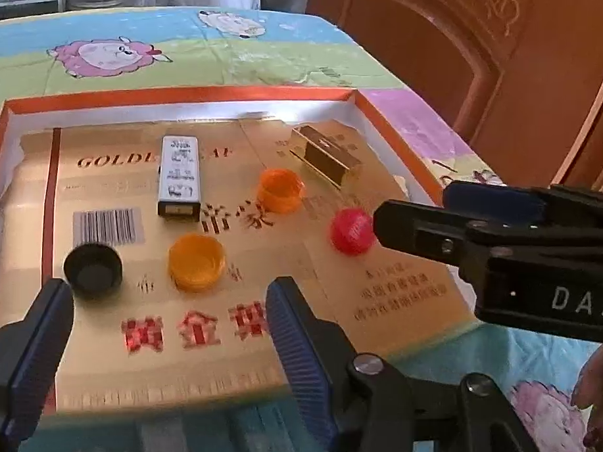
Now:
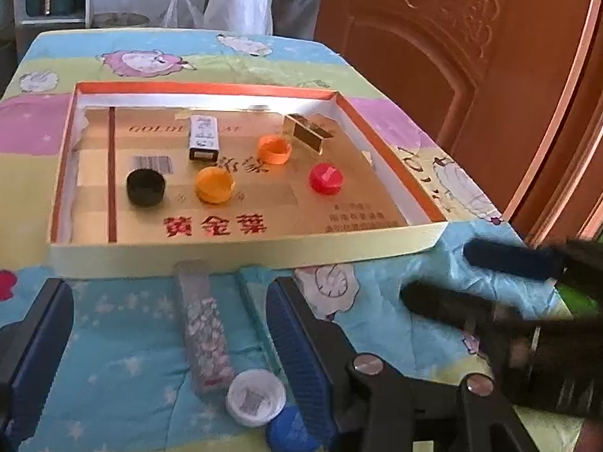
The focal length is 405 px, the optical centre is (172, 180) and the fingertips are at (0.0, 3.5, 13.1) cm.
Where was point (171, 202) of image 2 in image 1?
[132, 293]
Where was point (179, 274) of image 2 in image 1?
[143, 429]
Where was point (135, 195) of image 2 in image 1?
[81, 281]
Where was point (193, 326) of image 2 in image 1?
out of view
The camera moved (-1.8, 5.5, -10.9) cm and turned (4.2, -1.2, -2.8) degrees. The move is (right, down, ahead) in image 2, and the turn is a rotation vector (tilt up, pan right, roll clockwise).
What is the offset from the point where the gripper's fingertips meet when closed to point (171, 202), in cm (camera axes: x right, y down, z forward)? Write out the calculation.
Same point in image 1: (132, 293)
Lens distortion: small
Without the rotation = (132, 293) rotated by (-4.2, 1.2, 2.8) degrees = (133, 324)
Parallax in y = 324 - 202 = 122 px
Pixels from centre = 324 - 180 = 144 px
Depth = (focal length * move down - pixels from centre * move ahead) / parallax = (405 * 5.5 - 144 * (-10.9)) / 122 = (2227.5 - (-1569.6)) / 122 = 3797.1 / 122 = 31.1 cm
Right of the camera = (x - centre x) * depth / focal length = (171 - 172) * 31.1 / 405 = -0.1 cm
Down from the camera = (y - centre y) * depth / focal length = (202 - 180) * 31.1 / 405 = 1.7 cm
From the fingertips = (right, down, depth) - fingertips = (-0.1, 1.7, 31.1) - (0.0, 3.5, 13.1) = (-0.1, -1.8, 18.0) cm
Between the fingers? no
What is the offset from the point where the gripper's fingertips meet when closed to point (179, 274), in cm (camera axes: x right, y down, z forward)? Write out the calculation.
Same point in image 1: (143, 429)
Lens distortion: too large to triangulate
Depth by eye ≈ 23.7 cm
Right of the camera = (x - centre x) * depth / focal length = (179 - 172) * 23.7 / 405 = 0.4 cm
Down from the camera = (y - centre y) * depth / focal length = (274 - 180) * 23.7 / 405 = 5.5 cm
From the fingertips = (right, down, depth) - fingertips = (0.4, 5.5, 23.7) - (0.0, 3.5, 13.1) = (0.4, 2.0, 10.6) cm
Between the fingers? no
